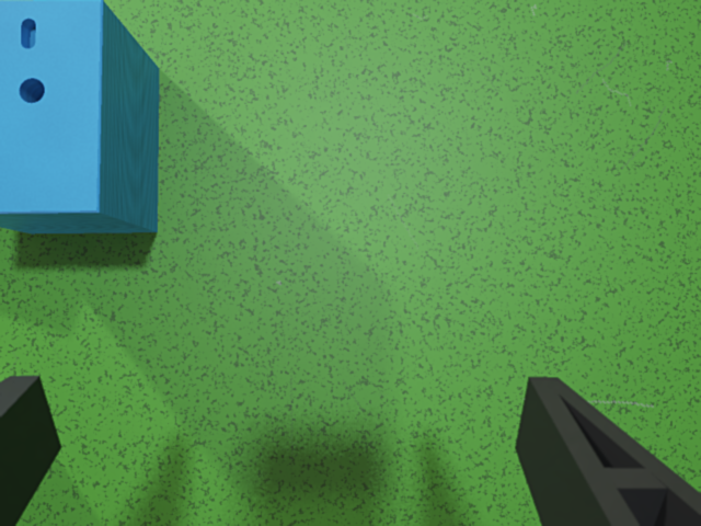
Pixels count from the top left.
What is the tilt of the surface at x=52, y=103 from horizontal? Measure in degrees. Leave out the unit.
0
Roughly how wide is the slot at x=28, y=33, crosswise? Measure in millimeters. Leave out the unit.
5
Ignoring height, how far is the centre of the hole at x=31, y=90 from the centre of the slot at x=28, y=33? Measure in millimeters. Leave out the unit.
18
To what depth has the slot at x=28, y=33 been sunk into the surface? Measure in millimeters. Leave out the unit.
5
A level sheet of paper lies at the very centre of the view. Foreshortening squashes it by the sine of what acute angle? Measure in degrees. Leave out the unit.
86
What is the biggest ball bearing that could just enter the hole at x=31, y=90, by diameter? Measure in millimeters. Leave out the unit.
8
